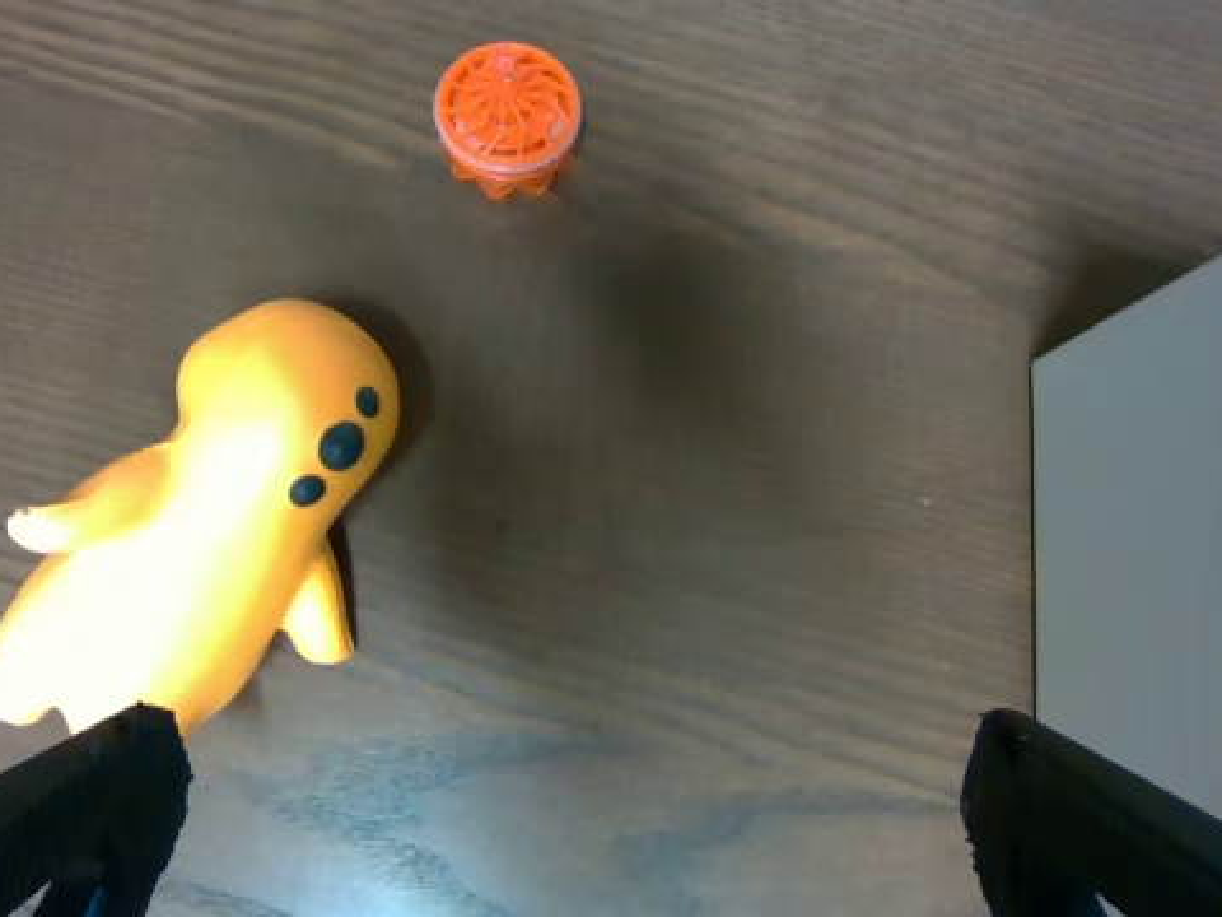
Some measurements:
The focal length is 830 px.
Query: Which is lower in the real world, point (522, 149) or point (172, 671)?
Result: Point (522, 149).
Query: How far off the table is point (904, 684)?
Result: 0.0 cm.
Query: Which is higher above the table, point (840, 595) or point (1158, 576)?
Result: Point (1158, 576).
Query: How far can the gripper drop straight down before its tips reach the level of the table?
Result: 17.7 cm.
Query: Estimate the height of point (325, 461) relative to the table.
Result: 5.8 cm.
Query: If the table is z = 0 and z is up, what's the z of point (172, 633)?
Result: 5.5 cm.
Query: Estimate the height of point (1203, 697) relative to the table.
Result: 7.6 cm.
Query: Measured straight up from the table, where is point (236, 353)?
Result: 6.0 cm.
